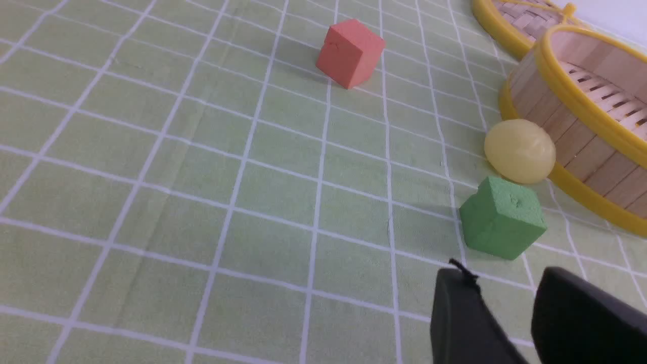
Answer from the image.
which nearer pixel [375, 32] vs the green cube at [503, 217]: The green cube at [503, 217].
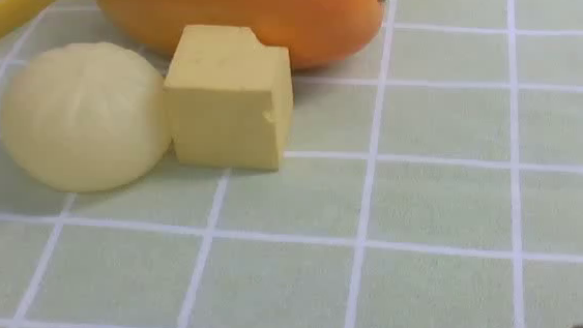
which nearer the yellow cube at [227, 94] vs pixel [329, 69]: The yellow cube at [227, 94].
